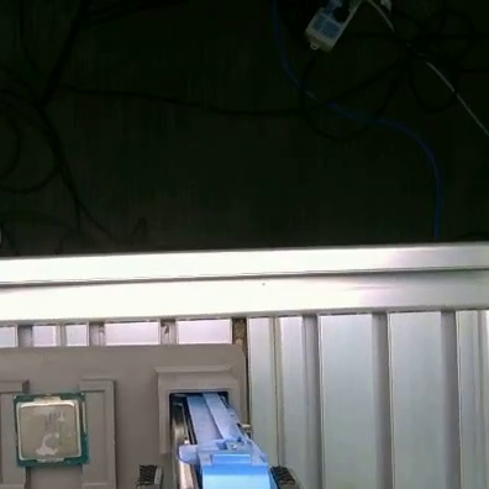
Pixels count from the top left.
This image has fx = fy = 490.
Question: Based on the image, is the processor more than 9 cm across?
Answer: No

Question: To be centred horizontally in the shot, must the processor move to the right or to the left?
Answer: Right

